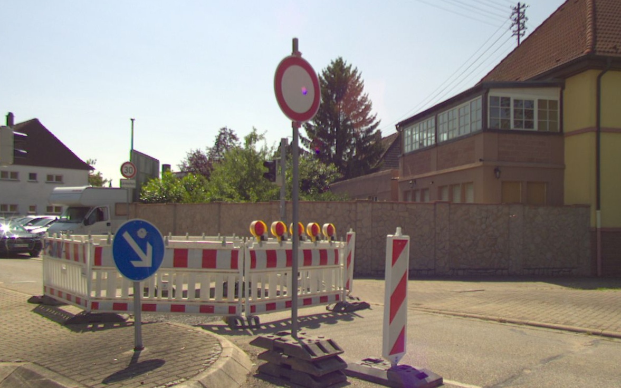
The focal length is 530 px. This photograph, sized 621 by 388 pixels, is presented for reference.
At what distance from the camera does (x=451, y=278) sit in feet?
47.6

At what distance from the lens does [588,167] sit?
16.3m

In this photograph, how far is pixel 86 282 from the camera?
7.19 metres

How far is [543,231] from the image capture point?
15.8 metres

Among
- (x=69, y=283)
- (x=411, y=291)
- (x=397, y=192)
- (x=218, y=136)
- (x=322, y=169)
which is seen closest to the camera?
(x=69, y=283)

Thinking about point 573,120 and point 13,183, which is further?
point 13,183

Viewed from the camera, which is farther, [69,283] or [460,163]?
[460,163]

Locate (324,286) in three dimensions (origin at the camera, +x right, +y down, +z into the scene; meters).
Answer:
(0.24, 1.46, 8.48)

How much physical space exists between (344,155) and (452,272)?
33945mm

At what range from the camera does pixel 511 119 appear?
17.2m

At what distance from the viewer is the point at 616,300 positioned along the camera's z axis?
956 centimetres

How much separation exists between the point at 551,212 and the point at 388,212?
17.2ft

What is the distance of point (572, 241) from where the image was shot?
16.0 meters

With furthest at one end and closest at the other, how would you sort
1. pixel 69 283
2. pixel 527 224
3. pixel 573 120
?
pixel 573 120
pixel 527 224
pixel 69 283

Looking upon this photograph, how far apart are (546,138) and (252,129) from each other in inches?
491

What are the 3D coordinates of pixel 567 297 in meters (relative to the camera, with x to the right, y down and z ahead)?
(5.03, 1.95, 10.06)

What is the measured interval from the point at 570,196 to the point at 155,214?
13.9 meters

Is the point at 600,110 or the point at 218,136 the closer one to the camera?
the point at 600,110

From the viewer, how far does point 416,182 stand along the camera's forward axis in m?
22.0

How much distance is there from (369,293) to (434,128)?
1143 centimetres

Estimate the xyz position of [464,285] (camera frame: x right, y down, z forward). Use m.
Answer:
(3.73, 2.15, 12.53)

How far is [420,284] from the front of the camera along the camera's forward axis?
12518 millimetres

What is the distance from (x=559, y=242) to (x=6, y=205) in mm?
46640
